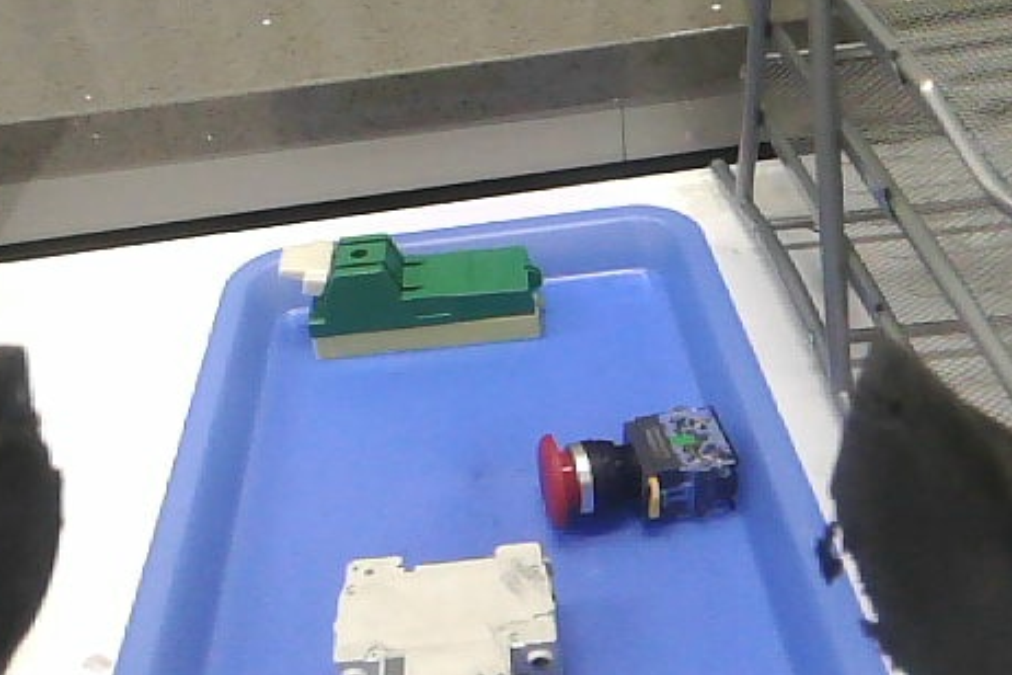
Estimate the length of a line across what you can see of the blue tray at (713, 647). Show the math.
True size ≈ 25.6 cm
Opposite edges: (171, 485), (807, 485)
Apparent size = 807 - 171 = 636 px
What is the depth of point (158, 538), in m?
0.430
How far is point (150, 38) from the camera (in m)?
0.738
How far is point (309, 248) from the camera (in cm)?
56.6
